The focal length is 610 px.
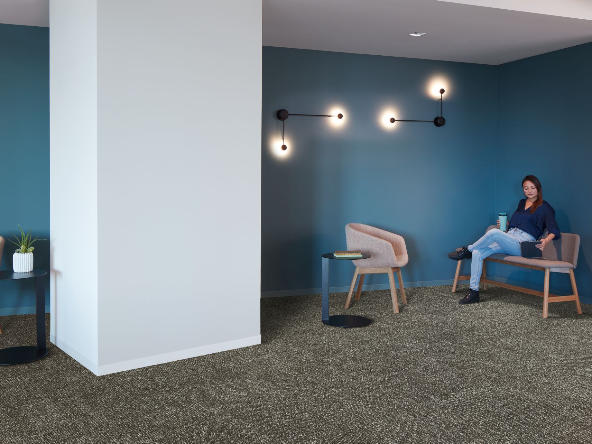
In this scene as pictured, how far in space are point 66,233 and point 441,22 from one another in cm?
367

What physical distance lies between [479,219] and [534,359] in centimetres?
341

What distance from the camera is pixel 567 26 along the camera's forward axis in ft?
18.2

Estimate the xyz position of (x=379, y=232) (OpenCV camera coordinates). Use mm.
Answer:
(910, 118, 6605)

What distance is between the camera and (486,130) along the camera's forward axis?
24.6 ft

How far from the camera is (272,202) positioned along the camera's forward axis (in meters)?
6.51

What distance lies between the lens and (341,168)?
6809 millimetres

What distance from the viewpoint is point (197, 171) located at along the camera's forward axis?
4271 millimetres

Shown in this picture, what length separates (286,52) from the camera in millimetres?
6493

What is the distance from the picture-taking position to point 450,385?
12.4 ft

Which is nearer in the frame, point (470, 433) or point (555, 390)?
point (470, 433)

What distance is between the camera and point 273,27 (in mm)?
5586

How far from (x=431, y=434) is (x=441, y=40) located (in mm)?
4332

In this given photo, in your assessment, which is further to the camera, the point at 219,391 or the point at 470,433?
the point at 219,391

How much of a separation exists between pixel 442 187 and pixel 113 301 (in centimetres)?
455

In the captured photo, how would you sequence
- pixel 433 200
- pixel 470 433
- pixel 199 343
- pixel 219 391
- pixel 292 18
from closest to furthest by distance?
pixel 470 433, pixel 219 391, pixel 199 343, pixel 292 18, pixel 433 200

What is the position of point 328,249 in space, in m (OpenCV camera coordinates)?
(0.36, 0.31, 6.80)

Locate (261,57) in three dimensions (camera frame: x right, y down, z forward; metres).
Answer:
(-0.27, -1.27, 4.68)

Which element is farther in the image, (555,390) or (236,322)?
(236,322)

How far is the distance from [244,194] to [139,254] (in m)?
0.92

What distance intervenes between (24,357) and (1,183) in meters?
1.98

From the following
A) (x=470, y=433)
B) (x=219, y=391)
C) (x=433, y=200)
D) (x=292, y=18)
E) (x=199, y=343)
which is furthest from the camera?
(x=433, y=200)

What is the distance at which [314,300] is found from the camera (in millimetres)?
6362
